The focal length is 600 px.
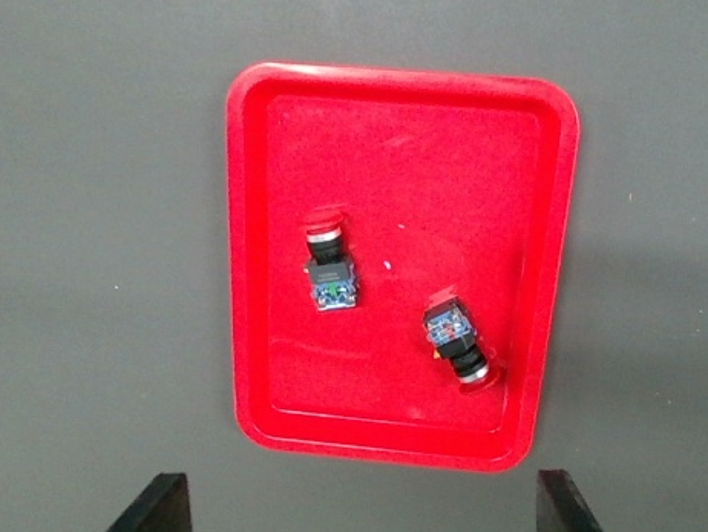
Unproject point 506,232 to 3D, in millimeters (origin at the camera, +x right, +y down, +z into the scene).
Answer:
(125, -27, 478)

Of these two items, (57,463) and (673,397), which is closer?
(673,397)

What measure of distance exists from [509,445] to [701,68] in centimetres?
34.0

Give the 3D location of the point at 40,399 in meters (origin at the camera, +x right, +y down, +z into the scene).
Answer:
(-0.304, 0.131, 0.599)

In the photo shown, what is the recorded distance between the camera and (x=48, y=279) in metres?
0.559

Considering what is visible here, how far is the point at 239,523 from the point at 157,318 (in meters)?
0.229

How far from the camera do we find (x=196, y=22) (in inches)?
18.67

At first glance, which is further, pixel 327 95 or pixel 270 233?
pixel 270 233

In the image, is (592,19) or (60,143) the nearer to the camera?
(592,19)

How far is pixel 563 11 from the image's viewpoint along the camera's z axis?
0.427 m

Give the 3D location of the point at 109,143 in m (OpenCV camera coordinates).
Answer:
(-0.202, -0.101, 0.513)

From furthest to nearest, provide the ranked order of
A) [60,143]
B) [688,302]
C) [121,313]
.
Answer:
[121,313]
[60,143]
[688,302]

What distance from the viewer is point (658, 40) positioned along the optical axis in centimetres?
42.1

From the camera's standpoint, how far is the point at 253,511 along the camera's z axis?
59.7 centimetres

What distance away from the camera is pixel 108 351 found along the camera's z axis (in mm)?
571

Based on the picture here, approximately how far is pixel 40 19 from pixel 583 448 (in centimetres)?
58.1

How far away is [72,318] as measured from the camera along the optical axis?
567 millimetres

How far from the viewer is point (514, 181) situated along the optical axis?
0.466m

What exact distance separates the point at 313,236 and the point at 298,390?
0.156 meters

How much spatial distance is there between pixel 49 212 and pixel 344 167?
264 millimetres

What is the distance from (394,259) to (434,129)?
0.365 ft

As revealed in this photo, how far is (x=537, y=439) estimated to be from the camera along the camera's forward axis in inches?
20.66

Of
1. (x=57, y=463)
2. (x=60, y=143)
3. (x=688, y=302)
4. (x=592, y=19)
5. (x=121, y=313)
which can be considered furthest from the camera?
(x=57, y=463)
